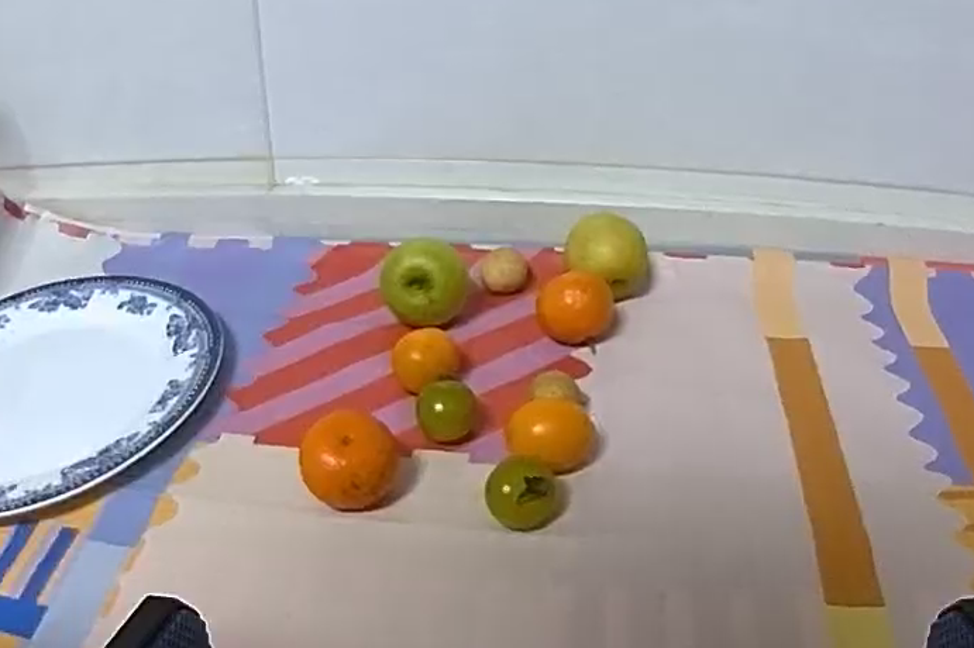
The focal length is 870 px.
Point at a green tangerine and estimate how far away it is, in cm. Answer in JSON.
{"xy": [446, 412], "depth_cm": 38.5}
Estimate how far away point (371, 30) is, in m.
0.485
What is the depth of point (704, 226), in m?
0.523
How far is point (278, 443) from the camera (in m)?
0.390
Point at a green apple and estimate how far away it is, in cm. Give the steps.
Location: (423, 278)
Edge pixels: (378, 283), (472, 283)
Apparent size = 472 - 378 = 94 px
Real size ~ 5.1 cm
Depth = focal length * real size / apparent size = 870 * 5.1 / 94 = 47.2 cm
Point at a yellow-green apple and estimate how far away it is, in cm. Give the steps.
Location: (605, 252)
Edge pixels: (571, 228), (652, 278)
Apparent size = sqrt((652 - 571)**2 + (278 - 228)**2) = 95 px
Real size ~ 5.4 cm
Depth = focal length * real size / apparent size = 870 * 5.4 / 95 = 49.5 cm
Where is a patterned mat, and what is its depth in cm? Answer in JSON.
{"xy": [695, 644], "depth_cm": 29.8}
